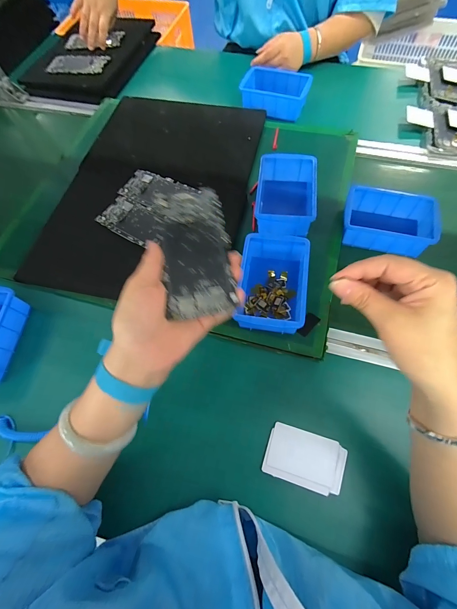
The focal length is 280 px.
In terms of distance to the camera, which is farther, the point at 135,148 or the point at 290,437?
the point at 135,148

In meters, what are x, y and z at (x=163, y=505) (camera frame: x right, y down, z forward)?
(-0.090, 0.282, 0.388)

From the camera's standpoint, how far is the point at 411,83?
0.693 metres

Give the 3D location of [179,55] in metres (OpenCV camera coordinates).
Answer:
(-0.136, -0.717, 0.818)

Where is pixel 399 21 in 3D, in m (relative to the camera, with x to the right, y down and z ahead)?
(0.823, -1.351, 1.310)

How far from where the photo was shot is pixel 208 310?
0.894ft

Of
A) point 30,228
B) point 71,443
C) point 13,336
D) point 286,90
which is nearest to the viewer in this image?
point 71,443

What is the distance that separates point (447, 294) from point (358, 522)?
1.097ft

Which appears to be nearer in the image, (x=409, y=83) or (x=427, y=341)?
(x=427, y=341)

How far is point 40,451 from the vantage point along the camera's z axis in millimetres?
290

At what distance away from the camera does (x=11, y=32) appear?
0.823 m

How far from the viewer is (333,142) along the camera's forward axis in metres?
0.580

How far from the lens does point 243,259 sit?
41.4 cm

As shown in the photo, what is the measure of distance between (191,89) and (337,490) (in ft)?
3.120

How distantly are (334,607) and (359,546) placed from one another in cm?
15.8

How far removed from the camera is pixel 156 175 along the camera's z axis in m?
0.562

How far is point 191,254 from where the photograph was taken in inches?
11.71

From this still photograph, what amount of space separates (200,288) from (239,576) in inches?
10.04

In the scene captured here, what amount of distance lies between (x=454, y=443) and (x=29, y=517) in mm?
373

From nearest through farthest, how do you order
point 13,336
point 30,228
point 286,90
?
point 13,336 < point 30,228 < point 286,90

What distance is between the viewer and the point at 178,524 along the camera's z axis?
306mm

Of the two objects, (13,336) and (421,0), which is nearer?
(13,336)

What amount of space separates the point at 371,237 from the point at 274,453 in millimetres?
375
